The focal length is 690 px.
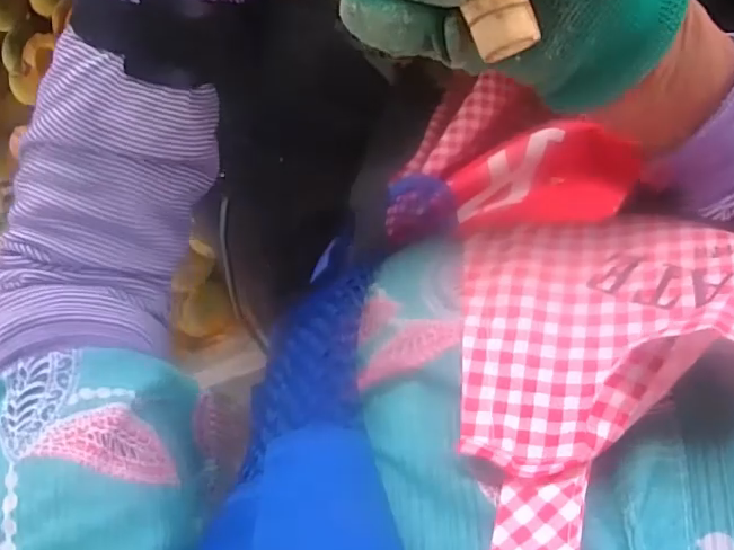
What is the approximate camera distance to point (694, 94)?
0.215 m

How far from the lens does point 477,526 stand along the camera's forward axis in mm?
189

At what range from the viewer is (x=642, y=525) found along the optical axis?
7.00 inches

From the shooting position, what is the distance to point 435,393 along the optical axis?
0.725ft

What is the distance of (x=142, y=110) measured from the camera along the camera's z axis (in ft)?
0.853

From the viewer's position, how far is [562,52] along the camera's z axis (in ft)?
0.678

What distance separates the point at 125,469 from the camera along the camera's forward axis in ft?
0.716
